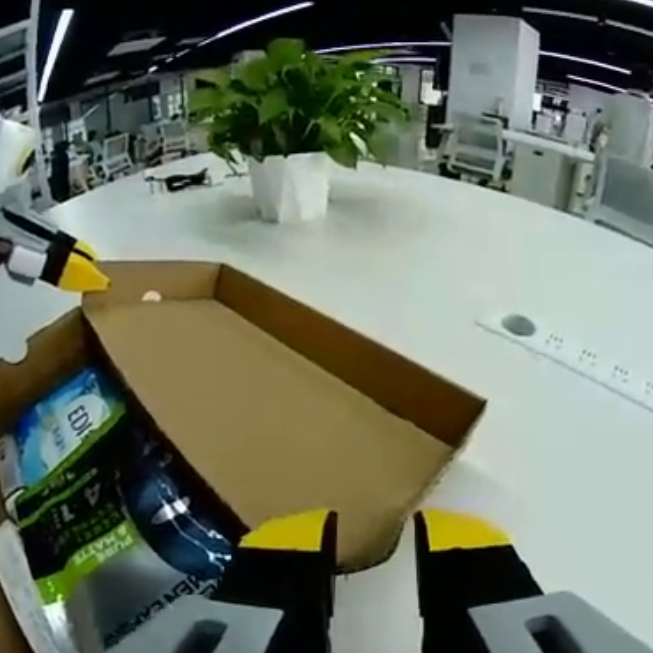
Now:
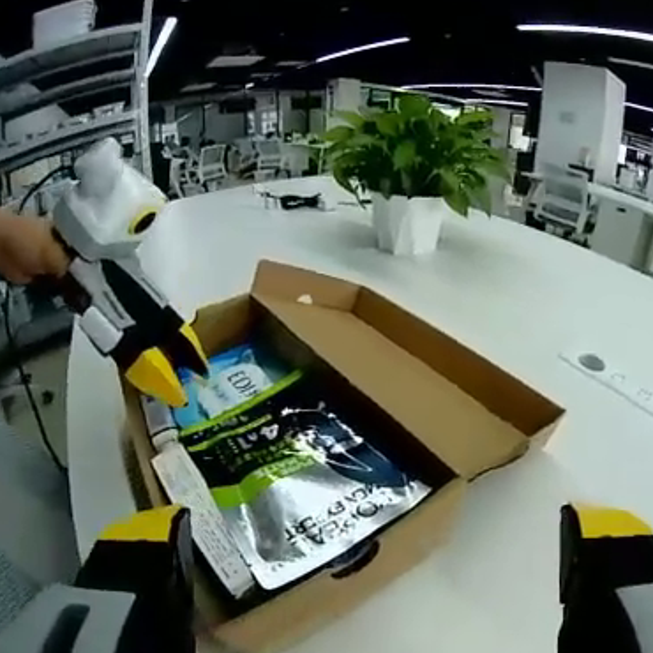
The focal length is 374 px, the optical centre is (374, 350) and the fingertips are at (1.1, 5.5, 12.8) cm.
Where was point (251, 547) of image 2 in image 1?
out of view
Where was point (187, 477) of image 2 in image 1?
[15, 565]
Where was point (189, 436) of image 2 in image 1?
[25, 504]
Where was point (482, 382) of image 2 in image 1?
[380, 376]
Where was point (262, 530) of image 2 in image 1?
[84, 636]
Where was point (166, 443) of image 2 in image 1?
[8, 514]
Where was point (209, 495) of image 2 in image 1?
[35, 588]
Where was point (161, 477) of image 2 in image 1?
out of view
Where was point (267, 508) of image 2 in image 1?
[90, 603]
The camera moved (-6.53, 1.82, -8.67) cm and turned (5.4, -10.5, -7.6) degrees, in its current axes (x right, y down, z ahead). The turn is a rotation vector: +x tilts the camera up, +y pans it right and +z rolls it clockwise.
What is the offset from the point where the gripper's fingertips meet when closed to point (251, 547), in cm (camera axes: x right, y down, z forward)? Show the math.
In image 1: out of view, so can't triangulate
Depth ≈ 17.7 cm
Right of the camera ≈ -6.8 cm
Down from the camera ≈ 10.9 cm
Offset = (right, down, depth) - fingertips = (-6.8, 10.9, 17.7) - (1.1, 5.5, 12.8) = (-7.9, 5.4, 4.9) cm
Would the fingertips close on that exact spot? no
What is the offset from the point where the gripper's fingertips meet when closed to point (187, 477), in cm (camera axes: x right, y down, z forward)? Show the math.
In image 1: (15, 565)
Lens distortion: too large to triangulate
Depth ≈ 21.3 cm
Right of the camera ≈ -12.2 cm
Down from the camera ≈ 8.3 cm
Offset = (right, down, depth) - fingertips = (-12.2, 8.3, 21.3) - (1.1, 5.5, 12.8) = (-13.3, 2.8, 8.5) cm
Would the fingertips close on that exact spot? no
